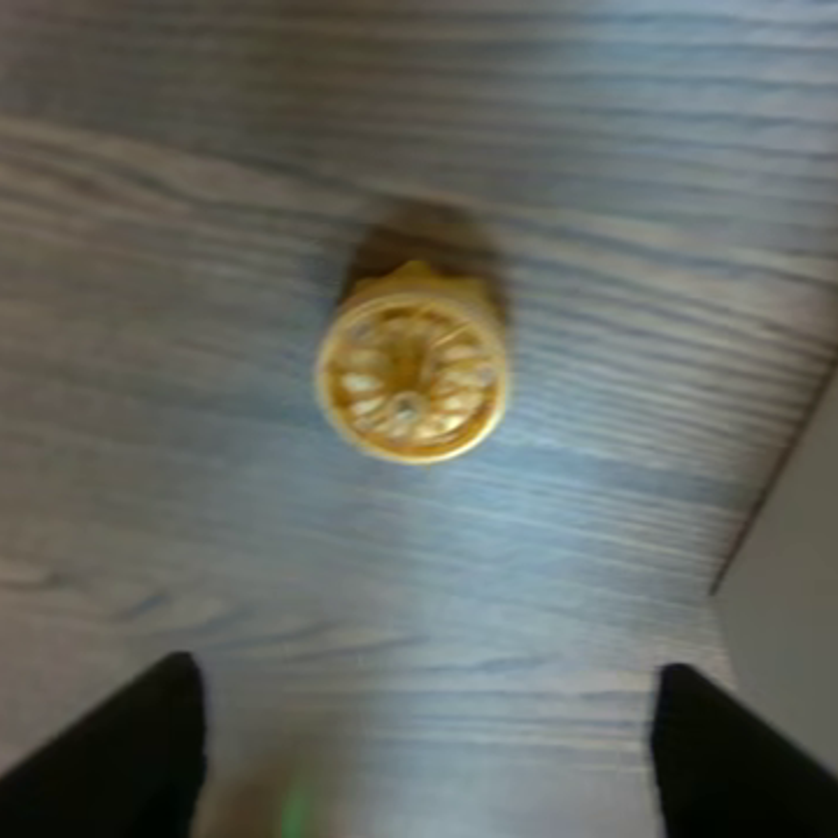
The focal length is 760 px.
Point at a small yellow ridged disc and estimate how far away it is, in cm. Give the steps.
Pixel: (413, 359)
Endpoints: (413, 261), (413, 462)
Span in pixels = 462 - 261 = 201 px
Actual span ≈ 5.4 cm
Depth = focal length × actual span / span in pixels = 760 × 5.4 / 201 = 20.4 cm
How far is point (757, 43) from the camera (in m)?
0.17
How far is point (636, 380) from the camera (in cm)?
21.7
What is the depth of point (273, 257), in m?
0.21
